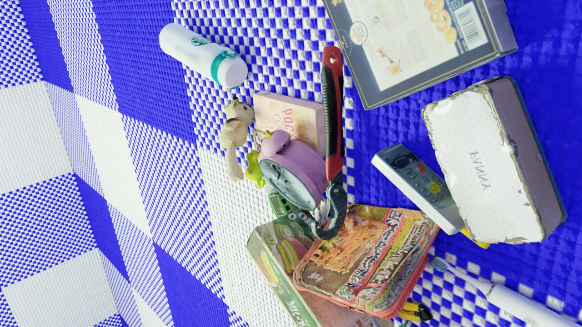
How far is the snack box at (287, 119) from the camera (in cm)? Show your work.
Edge pixels: (254, 115), (325, 131)
Real size ≈ 12.1 cm
Size in the image = sqrt((325 - 254)^2 + (131 - 115)^2) = 73 px
Focal length ≈ 420 px
Depth = focal length * real size / size in the image = 420 * 12.1 / 73 = 69.6 cm
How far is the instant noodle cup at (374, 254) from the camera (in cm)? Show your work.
Edge pixels: (314, 241), (417, 280)
Real size ≈ 15.4 cm
Size in the image = sqrt((417 - 314)^2 + (280 - 241)^2) = 110 px
Depth = focal length * real size / size in the image = 420 * 15.4 / 110 = 58.8 cm
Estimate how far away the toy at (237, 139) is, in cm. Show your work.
Edge pixels: (244, 102), (230, 179)
Real size ≈ 14.4 cm
Size in the image = sqrt((244 - 230)^2 + (179 - 102)^2) = 78 px
Depth = focal length * real size / size in the image = 420 * 14.4 / 78 = 77.5 cm
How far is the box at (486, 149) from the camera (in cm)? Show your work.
Edge pixels: (472, 84), (534, 242)
Real size ≈ 17.9 cm
Size in the image = sqrt((534 - 472)^2 + (242 - 84)^2) = 170 px
Depth = focal length * real size / size in the image = 420 * 17.9 / 170 = 44.2 cm
